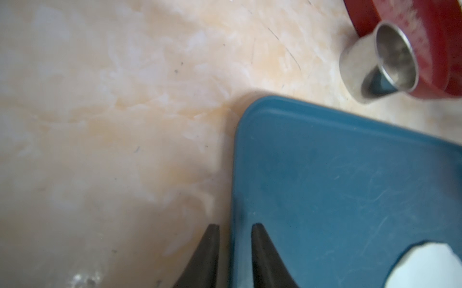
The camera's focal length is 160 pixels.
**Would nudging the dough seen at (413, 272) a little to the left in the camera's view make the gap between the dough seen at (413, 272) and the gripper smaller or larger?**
smaller

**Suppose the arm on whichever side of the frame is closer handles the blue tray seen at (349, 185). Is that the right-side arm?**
yes

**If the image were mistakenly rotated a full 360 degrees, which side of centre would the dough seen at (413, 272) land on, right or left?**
right

